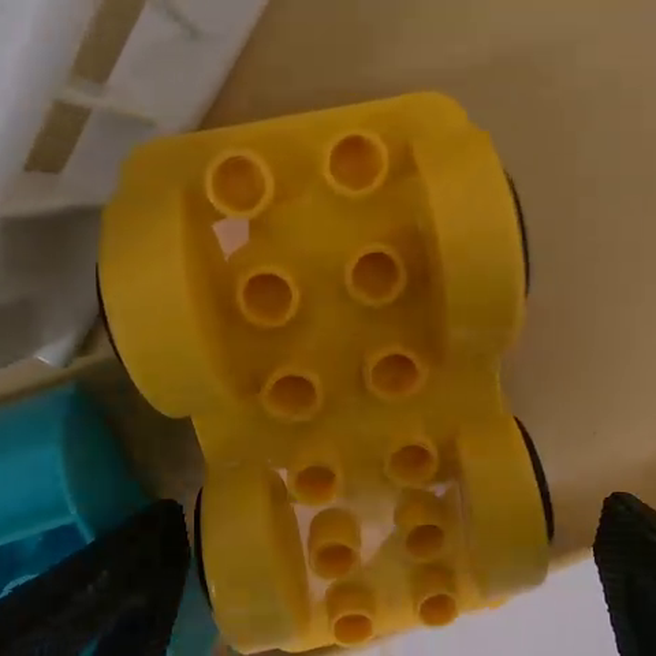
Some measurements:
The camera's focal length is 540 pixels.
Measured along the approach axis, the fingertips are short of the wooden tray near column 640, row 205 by 3.4 centimeters.
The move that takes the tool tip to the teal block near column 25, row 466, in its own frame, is 6.1 centimeters to the left, 1.5 centimeters up and 0.2 centimeters back.
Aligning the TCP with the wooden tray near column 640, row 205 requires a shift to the right.
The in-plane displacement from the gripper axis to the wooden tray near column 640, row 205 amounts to 4.8 centimeters to the right and 4.9 centimeters up.
